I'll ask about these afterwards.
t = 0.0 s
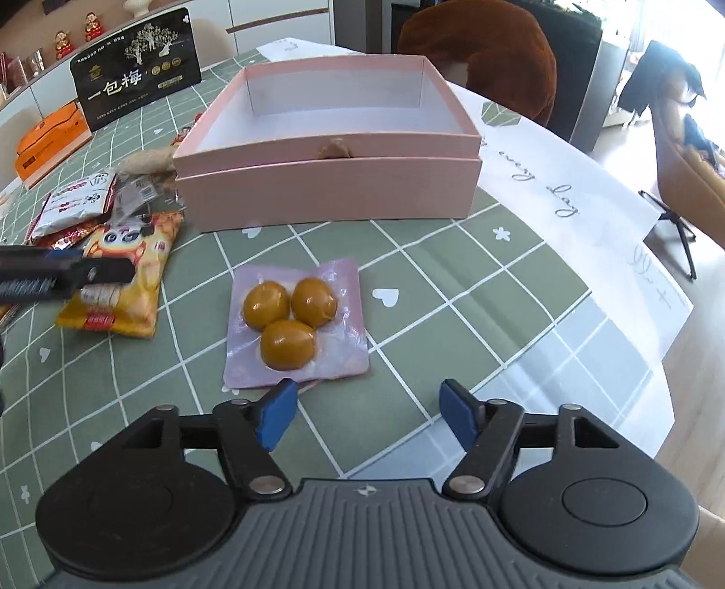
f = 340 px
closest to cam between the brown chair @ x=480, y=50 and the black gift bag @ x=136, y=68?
the black gift bag
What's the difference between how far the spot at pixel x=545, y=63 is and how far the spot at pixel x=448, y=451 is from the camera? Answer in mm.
441 mm
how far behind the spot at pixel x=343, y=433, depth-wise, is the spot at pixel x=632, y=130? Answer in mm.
1943 mm
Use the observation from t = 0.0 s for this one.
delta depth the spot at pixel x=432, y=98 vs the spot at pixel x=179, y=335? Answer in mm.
95 mm
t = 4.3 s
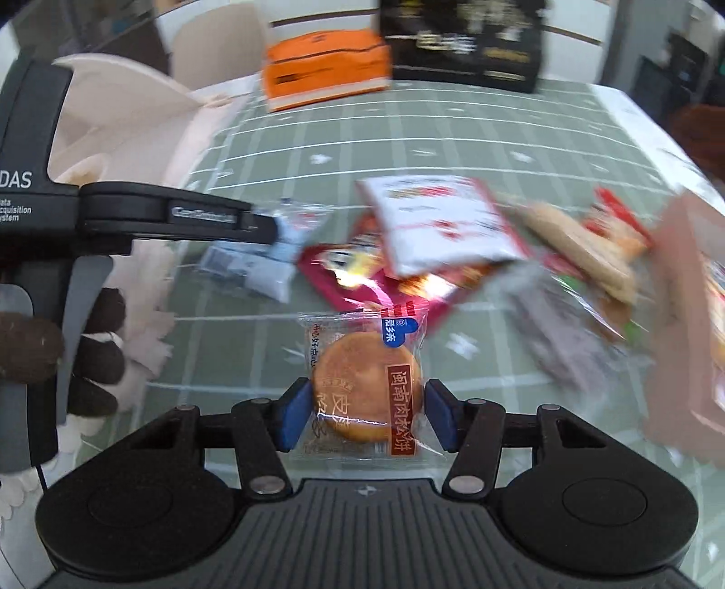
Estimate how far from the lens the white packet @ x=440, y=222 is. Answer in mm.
207 mm
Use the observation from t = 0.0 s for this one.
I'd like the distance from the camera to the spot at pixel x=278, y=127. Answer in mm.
307 mm
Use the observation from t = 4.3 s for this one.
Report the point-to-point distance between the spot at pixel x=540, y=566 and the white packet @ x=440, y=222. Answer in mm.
197 mm
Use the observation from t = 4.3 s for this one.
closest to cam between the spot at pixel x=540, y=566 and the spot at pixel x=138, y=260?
the spot at pixel x=540, y=566
